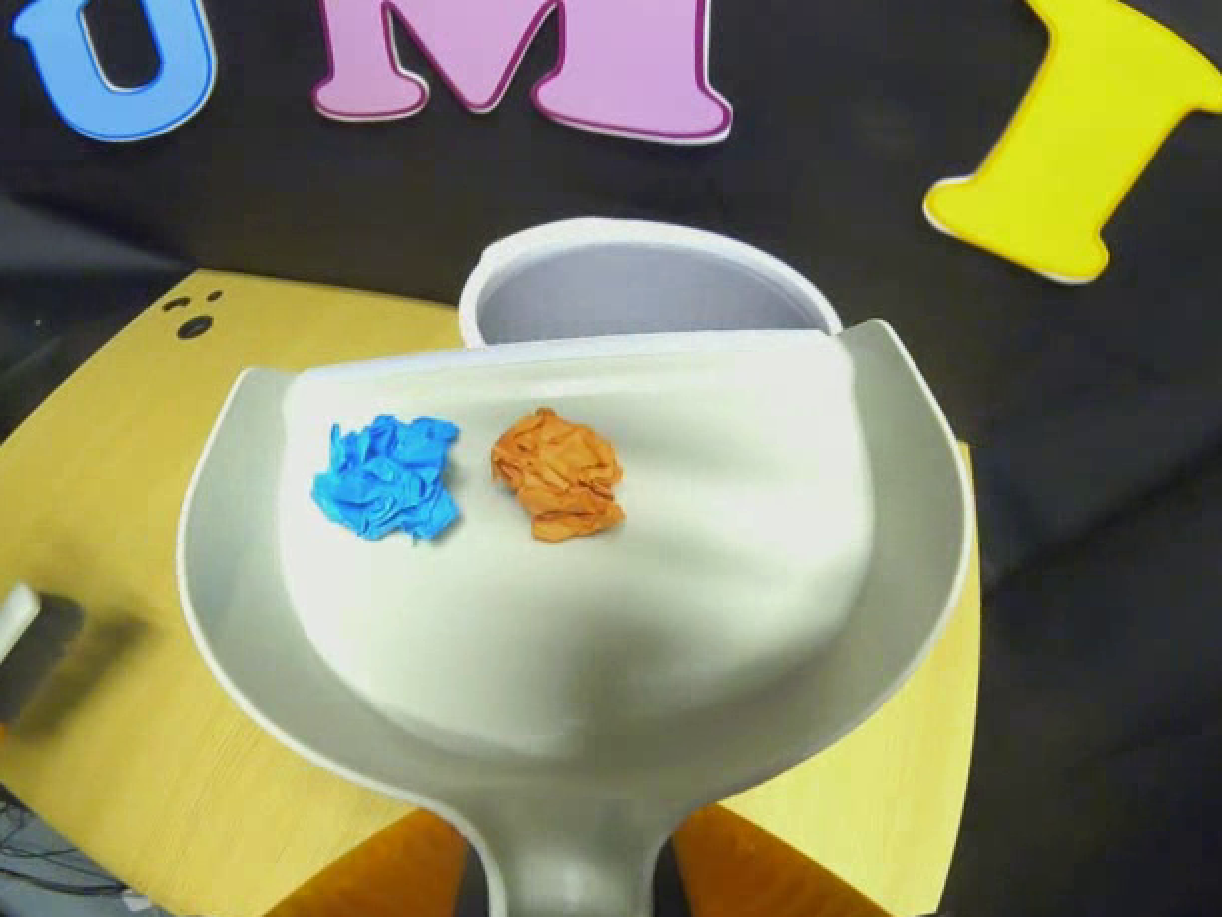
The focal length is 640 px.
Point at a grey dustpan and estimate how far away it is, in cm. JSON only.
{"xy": [663, 576], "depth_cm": 15.4}
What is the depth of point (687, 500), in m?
0.160
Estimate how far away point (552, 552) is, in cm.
15.8
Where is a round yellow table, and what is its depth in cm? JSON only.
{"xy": [124, 716], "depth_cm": 29.1}
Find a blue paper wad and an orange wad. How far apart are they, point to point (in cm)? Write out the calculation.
Blue paper wad: pixel (386, 476), depth ≈ 16.4 cm
Orange wad: pixel (560, 472), depth ≈ 16.0 cm
Gap across the image ≈ 4.6 cm
Depth gap = 16.4 - 16.0 = 0.4 cm
Total distance = sqrt(gap across the image^2 + depth gap^2) = sqrt(4.6^2 + 0.4^2) = 4.6 cm
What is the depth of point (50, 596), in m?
0.328
